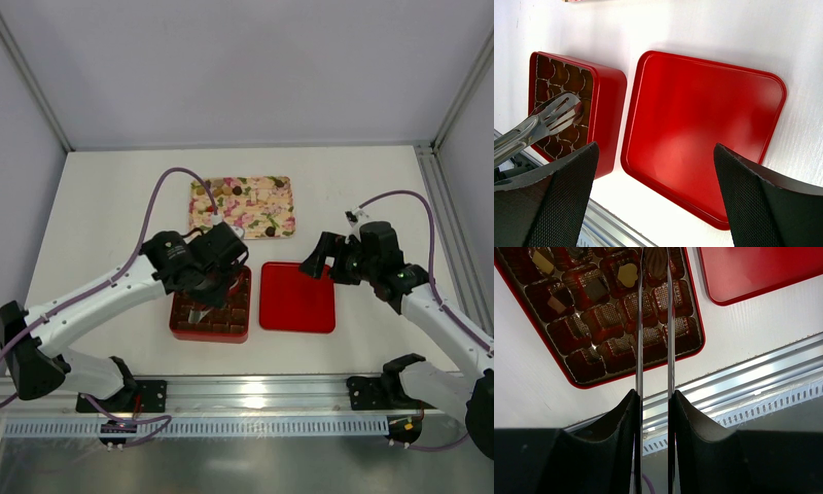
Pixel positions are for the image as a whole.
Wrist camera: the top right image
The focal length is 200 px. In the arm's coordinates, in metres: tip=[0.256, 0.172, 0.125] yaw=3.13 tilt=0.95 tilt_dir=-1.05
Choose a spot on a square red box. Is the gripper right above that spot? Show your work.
Square red box: at (609, 123)
Going straight down, the gripper lands at: (710, 131)
Offset right in the picture ≈ -0.146 m
Offset up in the picture ≈ 0.002 m
Picture right, in the arm's axes = (cos(yaw), sin(yaw)) = (cos(3.13), sin(3.13)) = (-1.000, 0.012)
Picture up, in the arm's axes = (-sin(yaw), cos(yaw)) = (-0.012, -1.000)
Move = offset right × picture right + offset up × picture up = -0.146 × (-1.000, 0.012) + 0.002 × (-0.012, -1.000) = (0.146, -0.004) m
Goal = tip + move = (0.256, 0.172) + (0.146, -0.004) = (0.402, 0.168) m
Distance to move = √(0.146² + (-0.004)²) = 0.146 m
Lined up (within 0.02 m)? 0.146 ≥ 0.02, so no
